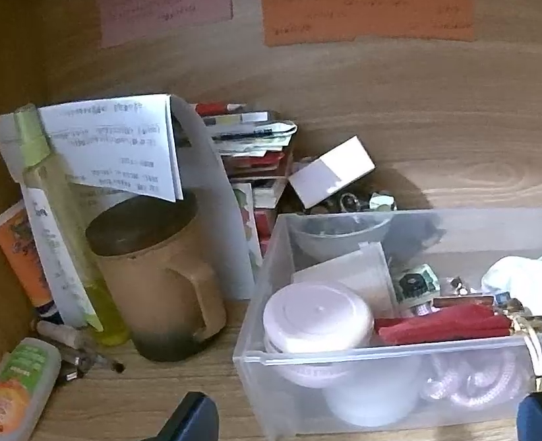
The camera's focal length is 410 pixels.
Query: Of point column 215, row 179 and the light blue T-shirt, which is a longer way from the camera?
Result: Not found
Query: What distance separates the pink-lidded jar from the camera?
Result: 20.9 centimetres
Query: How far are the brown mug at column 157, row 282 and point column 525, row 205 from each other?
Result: 39.4 centimetres
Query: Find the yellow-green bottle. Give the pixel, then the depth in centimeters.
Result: column 59, row 249, 29.1 centimetres
